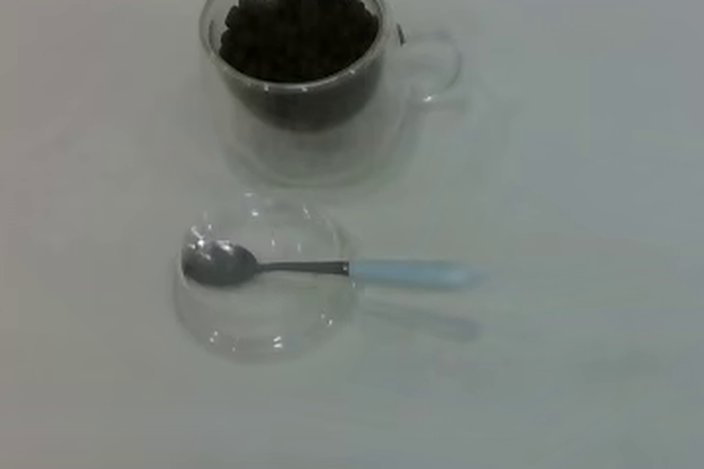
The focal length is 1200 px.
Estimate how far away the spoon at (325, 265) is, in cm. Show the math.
True span ≈ 13.5 cm
Edge pixels: (182, 263), (470, 268)
Apparent span = √((470 − 182)² + (268 − 263)²) = 288 px
Distance = focal length × true span ÷ apparent span = 1200 × 13.5 ÷ 288 = 56.2 cm
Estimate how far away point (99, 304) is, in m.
0.559
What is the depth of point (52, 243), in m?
0.578
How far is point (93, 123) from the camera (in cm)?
62.0
